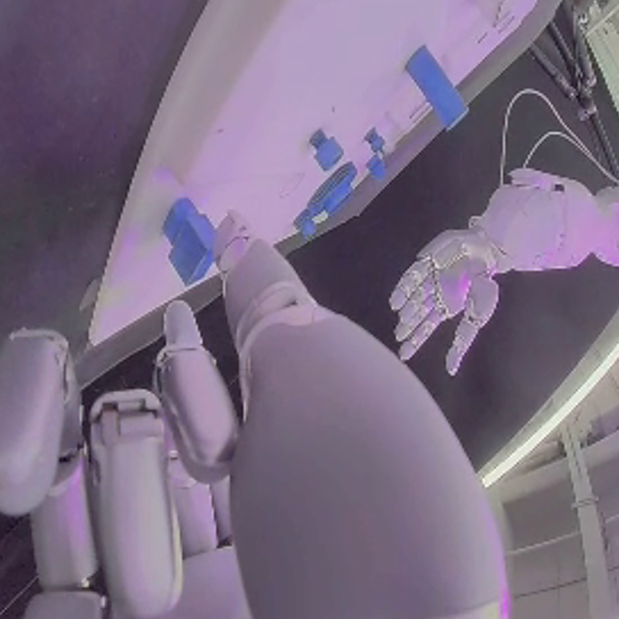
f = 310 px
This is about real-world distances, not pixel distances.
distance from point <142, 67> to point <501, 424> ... 1523 mm.
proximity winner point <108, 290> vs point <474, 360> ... Point <108, 290>.
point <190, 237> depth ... 118 mm.
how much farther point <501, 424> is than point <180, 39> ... 1135 mm.
